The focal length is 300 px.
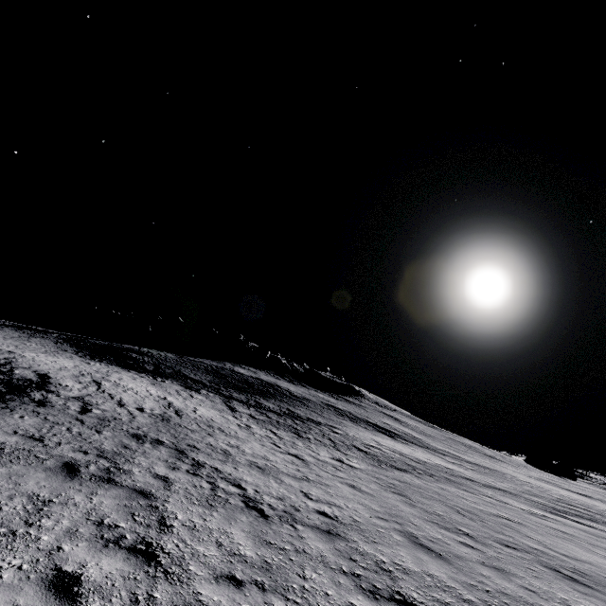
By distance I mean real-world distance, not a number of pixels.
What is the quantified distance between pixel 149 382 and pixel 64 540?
924 inches

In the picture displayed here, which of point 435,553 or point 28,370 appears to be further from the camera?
point 28,370

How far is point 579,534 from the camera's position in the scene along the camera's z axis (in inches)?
539

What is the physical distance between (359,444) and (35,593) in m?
22.9

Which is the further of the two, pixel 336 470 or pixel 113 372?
pixel 113 372

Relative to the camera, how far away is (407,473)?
17688 millimetres

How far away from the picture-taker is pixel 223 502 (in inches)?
271

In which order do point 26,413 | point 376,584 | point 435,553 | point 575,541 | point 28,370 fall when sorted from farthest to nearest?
point 28,370
point 575,541
point 26,413
point 435,553
point 376,584

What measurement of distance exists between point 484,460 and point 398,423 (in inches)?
523

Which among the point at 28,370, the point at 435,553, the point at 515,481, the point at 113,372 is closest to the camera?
the point at 435,553

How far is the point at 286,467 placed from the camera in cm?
1180

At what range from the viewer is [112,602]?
11.1 feet

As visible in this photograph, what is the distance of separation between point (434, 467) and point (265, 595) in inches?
939

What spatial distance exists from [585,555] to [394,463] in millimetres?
10328

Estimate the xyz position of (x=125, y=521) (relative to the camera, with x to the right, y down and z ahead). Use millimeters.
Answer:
(-2975, 3658, 5078)

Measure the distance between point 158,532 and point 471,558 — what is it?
7280 mm

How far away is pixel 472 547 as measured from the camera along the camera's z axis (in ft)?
26.6

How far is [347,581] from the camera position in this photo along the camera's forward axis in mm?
4961

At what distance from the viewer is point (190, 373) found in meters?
36.9

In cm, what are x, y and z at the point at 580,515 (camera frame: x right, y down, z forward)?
(1864, 1426, 2033)

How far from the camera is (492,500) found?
16.8 m

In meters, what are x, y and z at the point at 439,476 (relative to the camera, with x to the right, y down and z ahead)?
(8.85, 11.24, 19.59)

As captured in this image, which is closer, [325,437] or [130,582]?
[130,582]
